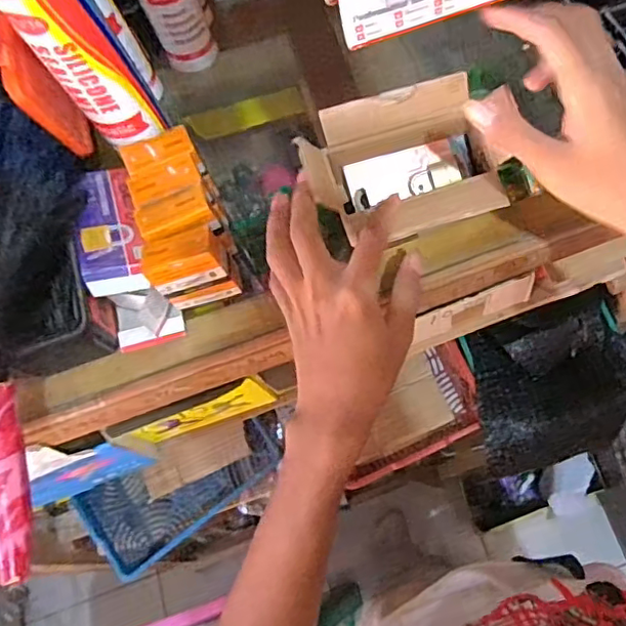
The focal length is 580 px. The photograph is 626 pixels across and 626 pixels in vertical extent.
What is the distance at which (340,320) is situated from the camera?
38.3 centimetres

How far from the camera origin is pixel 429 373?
885 millimetres

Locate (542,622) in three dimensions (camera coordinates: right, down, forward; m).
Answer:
(0.183, 0.243, 0.426)

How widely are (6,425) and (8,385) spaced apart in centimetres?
2.5

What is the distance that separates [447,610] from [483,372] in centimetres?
33.1

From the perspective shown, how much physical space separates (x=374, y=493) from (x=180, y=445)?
0.64 metres

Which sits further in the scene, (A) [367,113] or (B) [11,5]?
(A) [367,113]

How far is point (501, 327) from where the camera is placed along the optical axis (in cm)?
77.0

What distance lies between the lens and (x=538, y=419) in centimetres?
74.5

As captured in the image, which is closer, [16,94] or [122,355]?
[16,94]

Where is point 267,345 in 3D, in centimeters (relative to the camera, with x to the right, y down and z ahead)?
(-2.8, 2.7, 49.0)

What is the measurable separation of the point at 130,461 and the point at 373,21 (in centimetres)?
58.2

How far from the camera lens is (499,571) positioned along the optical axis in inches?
24.56

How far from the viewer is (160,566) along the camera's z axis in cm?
156.9

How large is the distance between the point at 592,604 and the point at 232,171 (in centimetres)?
68.9

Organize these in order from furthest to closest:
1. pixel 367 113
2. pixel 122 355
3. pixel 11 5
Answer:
pixel 122 355
pixel 367 113
pixel 11 5

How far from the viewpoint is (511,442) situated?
0.75 meters

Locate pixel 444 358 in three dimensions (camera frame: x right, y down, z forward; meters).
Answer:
(0.216, 0.071, 0.885)

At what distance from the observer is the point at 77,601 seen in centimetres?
154.5

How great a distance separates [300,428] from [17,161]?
271mm

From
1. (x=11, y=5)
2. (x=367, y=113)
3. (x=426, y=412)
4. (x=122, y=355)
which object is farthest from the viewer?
(x=426, y=412)

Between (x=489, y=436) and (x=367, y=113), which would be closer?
(x=367, y=113)

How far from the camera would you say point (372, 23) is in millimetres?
274
